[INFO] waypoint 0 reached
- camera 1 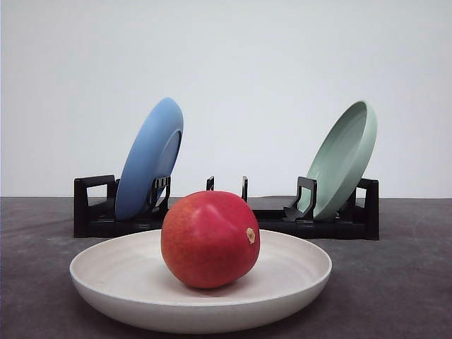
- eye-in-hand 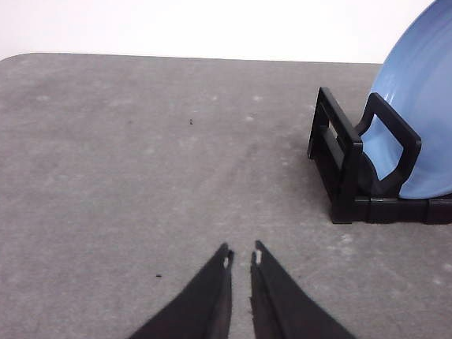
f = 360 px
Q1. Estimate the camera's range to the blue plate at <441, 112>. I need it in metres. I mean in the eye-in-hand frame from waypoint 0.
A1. about 0.324 m

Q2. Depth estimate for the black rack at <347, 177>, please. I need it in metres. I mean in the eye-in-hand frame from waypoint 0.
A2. about 0.285 m

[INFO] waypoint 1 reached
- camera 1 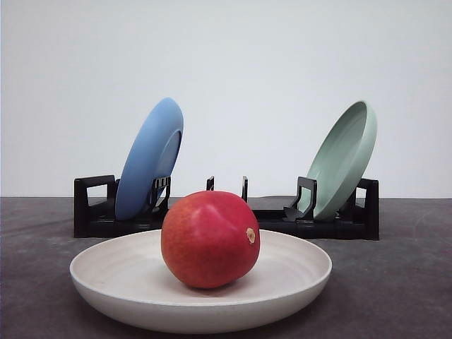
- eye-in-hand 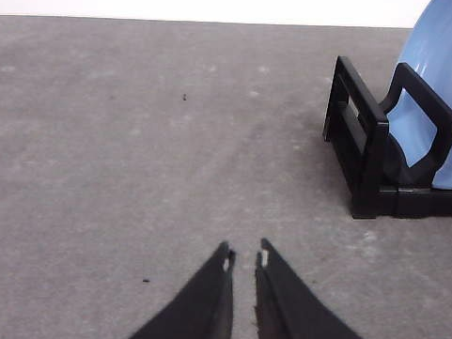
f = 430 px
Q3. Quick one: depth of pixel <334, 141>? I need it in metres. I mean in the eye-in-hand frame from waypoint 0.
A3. about 0.348 m

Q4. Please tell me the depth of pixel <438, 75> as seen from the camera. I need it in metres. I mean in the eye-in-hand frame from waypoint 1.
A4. about 0.368 m

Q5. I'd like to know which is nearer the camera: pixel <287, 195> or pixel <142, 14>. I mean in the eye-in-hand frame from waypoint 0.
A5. pixel <287, 195>

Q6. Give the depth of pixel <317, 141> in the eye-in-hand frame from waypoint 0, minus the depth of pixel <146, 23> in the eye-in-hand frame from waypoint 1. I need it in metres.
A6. -0.306 m

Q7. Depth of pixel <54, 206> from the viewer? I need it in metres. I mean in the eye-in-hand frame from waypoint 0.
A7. about 0.321 m

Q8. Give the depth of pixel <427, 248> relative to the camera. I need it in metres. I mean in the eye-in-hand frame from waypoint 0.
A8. about 0.284 m

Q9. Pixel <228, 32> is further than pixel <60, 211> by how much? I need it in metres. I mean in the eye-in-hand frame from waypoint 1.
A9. about 0.350 m

